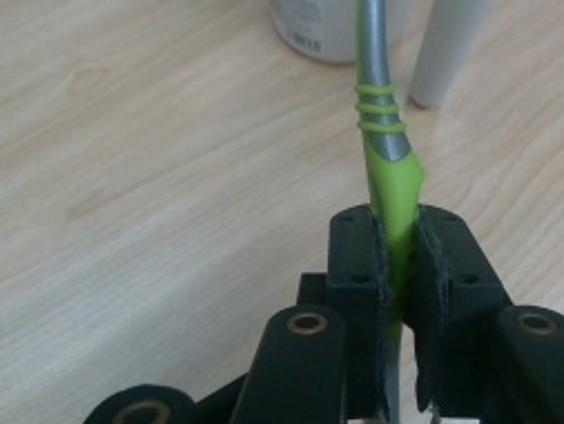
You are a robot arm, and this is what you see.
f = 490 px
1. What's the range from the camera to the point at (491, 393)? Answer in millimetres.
72 millimetres, roughly.
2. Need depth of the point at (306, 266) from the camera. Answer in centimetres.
Depth: 20.5 centimetres.
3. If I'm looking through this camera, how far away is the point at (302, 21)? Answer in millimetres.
About 223 millimetres.
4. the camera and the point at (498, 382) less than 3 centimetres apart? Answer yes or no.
No.
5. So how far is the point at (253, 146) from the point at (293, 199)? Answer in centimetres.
My estimate is 3.3 centimetres.
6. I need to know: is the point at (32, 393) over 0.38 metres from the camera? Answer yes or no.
No.
